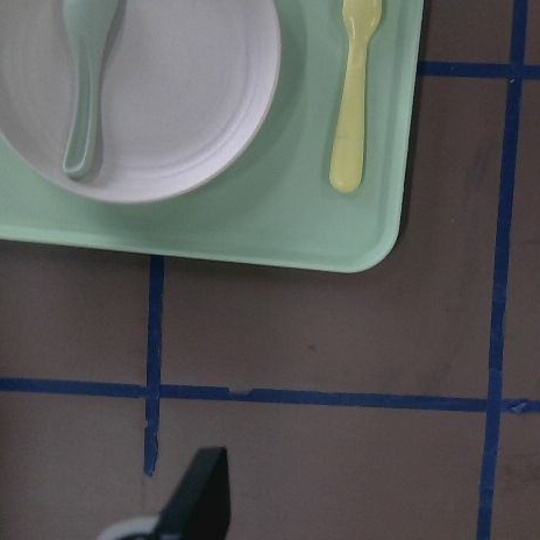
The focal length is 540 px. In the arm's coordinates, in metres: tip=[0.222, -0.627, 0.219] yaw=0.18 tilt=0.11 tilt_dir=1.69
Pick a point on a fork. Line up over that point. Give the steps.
Fork: at (368, 13)
Spot straight below the gripper: (367, 346)
Offset right in the image ≈ 0.004 m
Offset up in the image ≈ 0.228 m
Image right, in the arm's axes = (cos(yaw), sin(yaw)) = (cos(0.18), sin(0.18)) = (0.984, 0.179)
Image up, in the arm's axes = (-sin(yaw), cos(yaw)) = (-0.179, 0.984)
Move = offset right × image right + offset up × image up = 0.004 × (0.984, 0.179) + 0.228 × (-0.179, 0.984) = (-0.037, 0.225) m
Goal = tip + move = (0.222, -0.627) + (-0.037, 0.225) = (0.185, -0.402) m
Distance to move = √((-0.037)² + 0.225²) = 0.228 m
Lined up already (within 0.02 m)? 0.228 ≥ 0.02, so no
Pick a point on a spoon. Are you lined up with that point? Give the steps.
Spoon: at (89, 1)
Spot straight below the gripper: (367, 346)
Offset right in the image ≈ -0.184 m
Offset up in the image ≈ 0.239 m
Image right, in the arm's axes = (cos(yaw), sin(yaw)) = (cos(0.18), sin(0.18)) = (0.984, 0.179)
Image up, in the arm's axes = (-sin(yaw), cos(yaw)) = (-0.179, 0.984)
Move = offset right × image right + offset up × image up = -0.184 × (0.984, 0.179) + 0.239 × (-0.179, 0.984) = (-0.224, 0.202) m
Goal = tip + move = (0.222, -0.627) + (-0.224, 0.202) = (-0.002, -0.425) m
Distance to move = √((-0.224)² + 0.202²) = 0.302 m
Lined up (within 0.02 m)? 0.302 ≥ 0.02, so no
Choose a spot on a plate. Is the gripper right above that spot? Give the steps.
Plate: at (192, 50)
Spot straight below the gripper: (367, 346)
Offset right in the image ≈ -0.117 m
Offset up in the image ≈ 0.207 m
Image right, in the arm's axes = (cos(yaw), sin(yaw)) = (cos(0.18), sin(0.18)) = (0.984, 0.179)
Image up, in the arm's axes = (-sin(yaw), cos(yaw)) = (-0.179, 0.984)
Move = offset right × image right + offset up × image up = -0.117 × (0.984, 0.179) + 0.207 × (-0.179, 0.984) = (-0.152, 0.183) m
Goal = tip + move = (0.222, -0.627) + (-0.152, 0.183) = (0.070, -0.444) m
Distance to move = √((-0.152)² + 0.183²) = 0.238 m
Lined up (within 0.02 m)? 0.238 ≥ 0.02, so no
